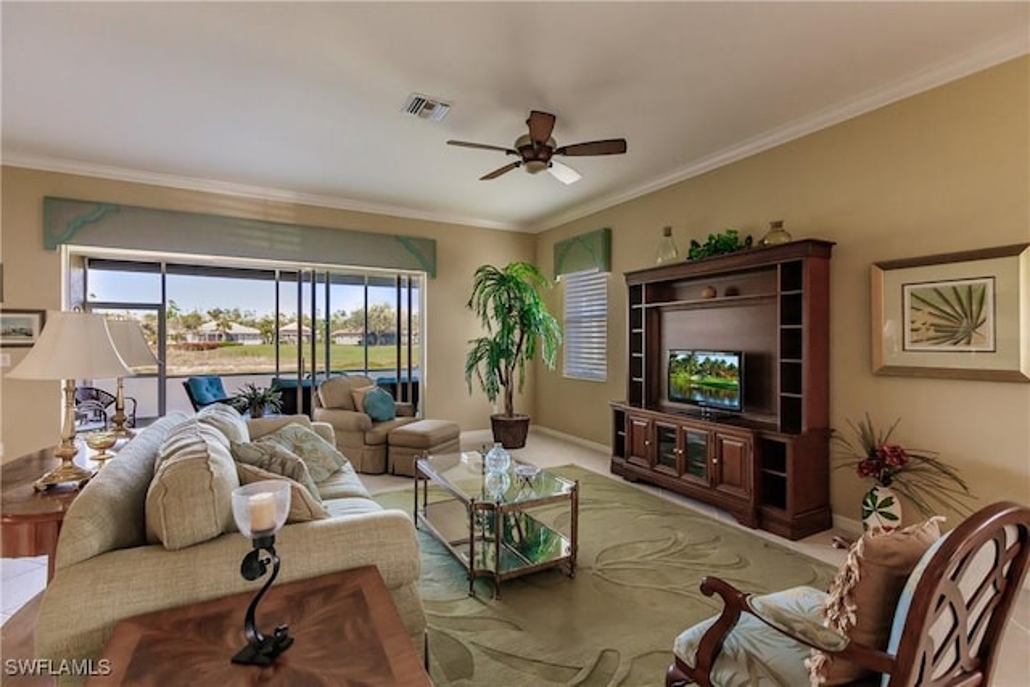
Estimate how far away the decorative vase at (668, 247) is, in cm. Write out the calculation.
Endpoints: (667, 225), (667, 264)
Real size ≈ 36.1 cm
Size in the image = 264 - 225 = 39 px
Focal length ≈ 480 px
Distance = focal length × real size / size in the image = 480 × 36.1 / 39 = 444.3 cm
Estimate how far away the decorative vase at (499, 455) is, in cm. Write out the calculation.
Endpoints: (497, 442), (497, 472)
Real size ≈ 19.2 cm
Size in the image = 472 - 442 = 30 px
Distance = focal length × real size / size in the image = 480 × 19.2 / 30 = 307.2 cm
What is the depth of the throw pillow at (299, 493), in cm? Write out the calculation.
Endpoints: (239, 462), (310, 521)
Real size ≈ 33.5 cm
Size in the image = √((310 - 239)² + (521 - 462)²) = 92 px
Distance = focal length × real size / size in the image = 480 × 33.5 / 92 = 174.8 cm
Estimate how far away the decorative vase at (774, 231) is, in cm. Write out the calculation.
Endpoints: (759, 240), (791, 240)
Real size ≈ 23.9 cm
Size in the image = 791 - 759 = 32 px
Distance = focal length × real size / size in the image = 480 × 23.9 / 32 = 358.5 cm
